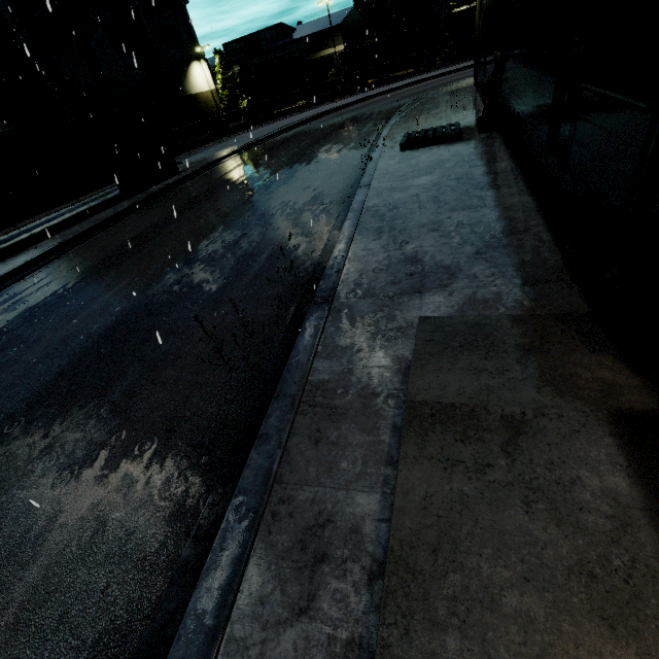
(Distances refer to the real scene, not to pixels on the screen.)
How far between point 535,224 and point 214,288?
5932 millimetres

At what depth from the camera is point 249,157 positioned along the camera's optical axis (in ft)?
67.6

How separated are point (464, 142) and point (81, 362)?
38.0 ft

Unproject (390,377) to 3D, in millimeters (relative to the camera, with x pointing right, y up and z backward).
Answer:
(646, -505, -3475)

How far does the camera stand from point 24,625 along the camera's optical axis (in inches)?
105

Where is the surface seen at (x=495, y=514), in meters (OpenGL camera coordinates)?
(1.05, -1.17, -2.08)

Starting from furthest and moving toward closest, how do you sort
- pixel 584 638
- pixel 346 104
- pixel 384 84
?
pixel 384 84, pixel 346 104, pixel 584 638

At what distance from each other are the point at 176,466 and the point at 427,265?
4.29m

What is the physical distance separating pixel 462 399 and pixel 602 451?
945mm

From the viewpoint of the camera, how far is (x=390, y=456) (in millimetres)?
2789

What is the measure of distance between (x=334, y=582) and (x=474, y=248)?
4715mm

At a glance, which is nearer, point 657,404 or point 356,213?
point 657,404

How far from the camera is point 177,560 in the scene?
9.14 ft

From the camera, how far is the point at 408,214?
6.80 metres

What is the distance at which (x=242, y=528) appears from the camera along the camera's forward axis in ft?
8.46

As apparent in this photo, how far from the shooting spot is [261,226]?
9.33 meters

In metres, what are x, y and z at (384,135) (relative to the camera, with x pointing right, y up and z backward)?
(2.37, 8.36, -14.20)

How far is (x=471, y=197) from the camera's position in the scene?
6762mm

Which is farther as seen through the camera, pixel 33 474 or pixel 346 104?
pixel 346 104

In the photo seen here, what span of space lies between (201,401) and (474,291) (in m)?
3.81

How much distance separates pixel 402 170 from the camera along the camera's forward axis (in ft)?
31.0

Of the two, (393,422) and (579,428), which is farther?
(393,422)

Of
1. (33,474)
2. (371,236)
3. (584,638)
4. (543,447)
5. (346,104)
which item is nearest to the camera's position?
(584,638)
